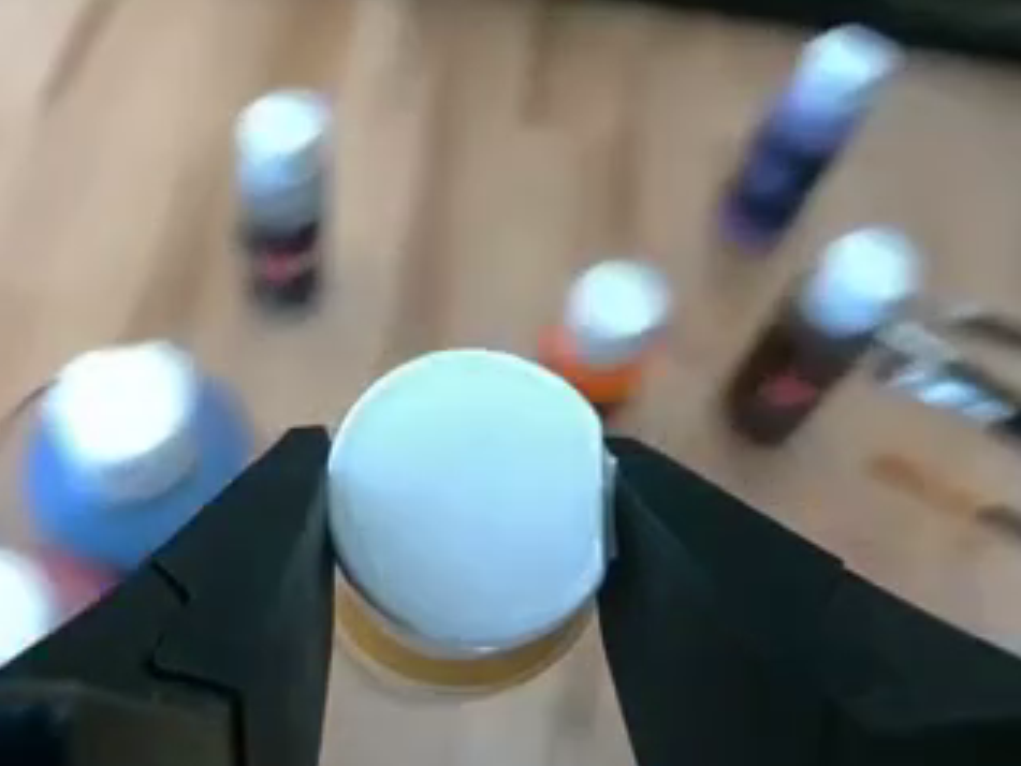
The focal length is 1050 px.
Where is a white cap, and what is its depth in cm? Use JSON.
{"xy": [124, 394], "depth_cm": 20.6}
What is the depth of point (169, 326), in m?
0.41
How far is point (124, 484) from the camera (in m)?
0.21
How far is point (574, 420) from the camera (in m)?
0.10
